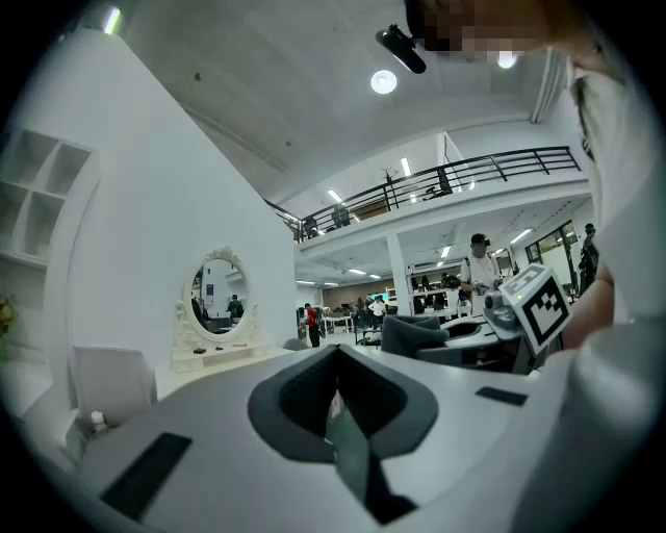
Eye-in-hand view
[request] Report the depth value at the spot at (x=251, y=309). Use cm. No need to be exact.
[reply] 119 centimeters
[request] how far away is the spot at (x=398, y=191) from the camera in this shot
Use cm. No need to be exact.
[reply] 315 centimeters
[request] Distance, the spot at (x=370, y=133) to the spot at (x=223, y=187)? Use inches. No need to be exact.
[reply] 146 inches
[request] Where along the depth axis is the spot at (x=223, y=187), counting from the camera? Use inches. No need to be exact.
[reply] 46 inches
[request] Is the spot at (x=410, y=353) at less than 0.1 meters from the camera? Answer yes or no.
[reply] No
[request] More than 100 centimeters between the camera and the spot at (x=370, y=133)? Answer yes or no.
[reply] Yes
